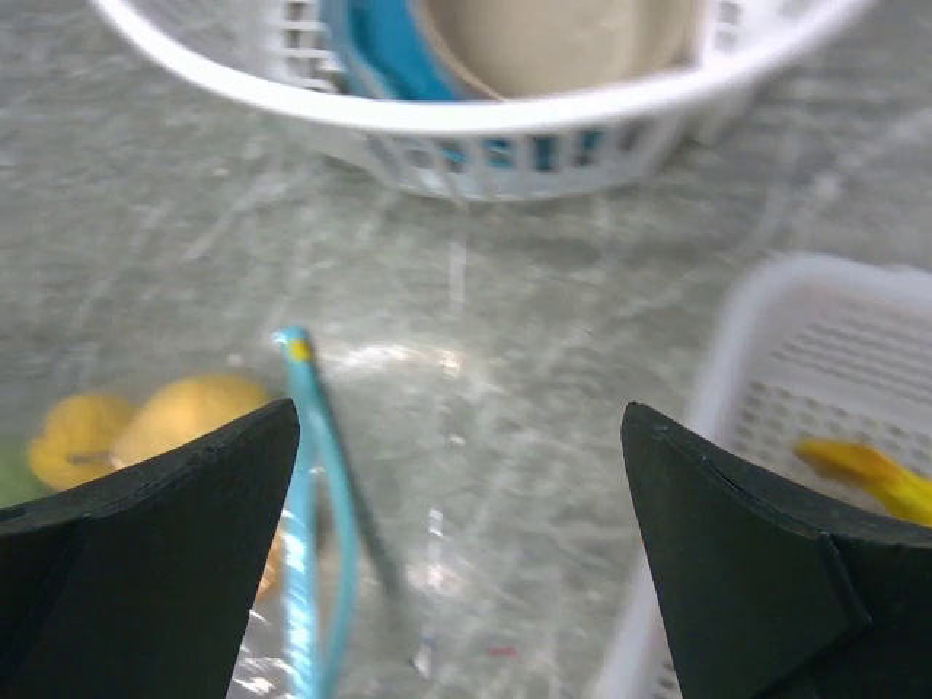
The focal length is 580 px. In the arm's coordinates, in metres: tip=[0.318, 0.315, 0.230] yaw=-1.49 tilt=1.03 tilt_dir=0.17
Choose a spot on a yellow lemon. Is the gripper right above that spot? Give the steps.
Yellow lemon: pixel (82, 428)
Going straight down, the gripper lands at: (523, 424)
Offset right in the picture ≈ -0.255 m
Offset up in the picture ≈ -0.002 m
Picture right, in the arm's axes = (cos(yaw), sin(yaw)) = (cos(-1.49), sin(-1.49)) = (0.081, -0.997)
Picture up, in the arm's axes = (-sin(yaw), cos(yaw)) = (0.997, 0.081)
Move = offset right * picture right + offset up * picture up = -0.255 * (0.081, -0.997) + (-0.002) * (0.997, 0.081) = (-0.023, 0.254) m
Target = tip + move = (0.318, 0.315) + (-0.023, 0.254) = (0.295, 0.569) m
Distance to move = sqrt((-0.023)^2 + 0.254^2) = 0.255 m
Lined up (within 0.02 m)? 0.255 >= 0.02, so no
